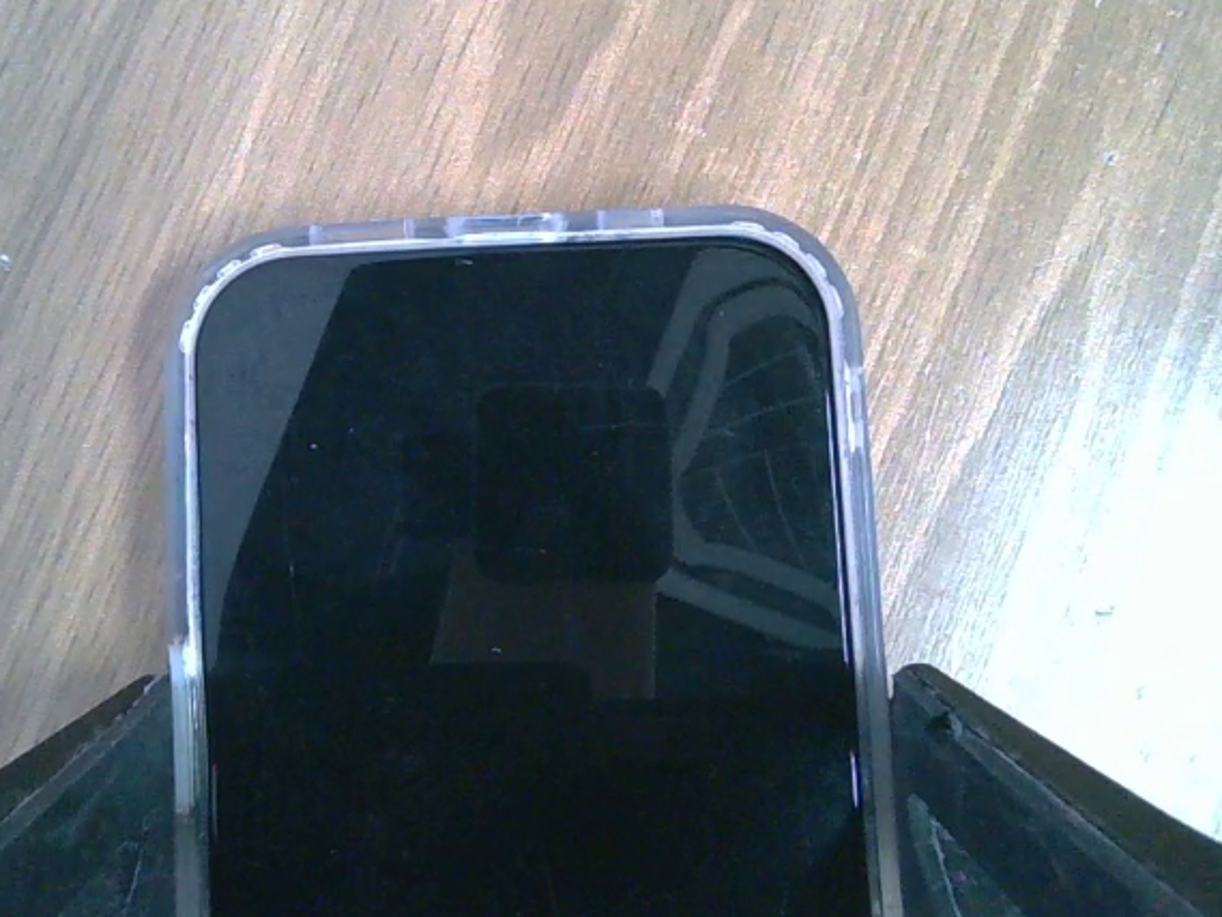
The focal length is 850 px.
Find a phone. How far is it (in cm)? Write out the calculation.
Location: (525, 656)
Opposite edges: (179, 581), (874, 565)
Size in pixels = √((874 − 179)² + (581 − 565)²) = 695 px
Physical size ≈ 7.6 cm
Depth = focal length × physical size ÷ size in pixels = 850 × 7.6 ÷ 695 = 9.3 cm
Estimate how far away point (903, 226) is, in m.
0.101
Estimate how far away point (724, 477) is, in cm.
9.1
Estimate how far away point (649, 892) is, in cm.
8.7
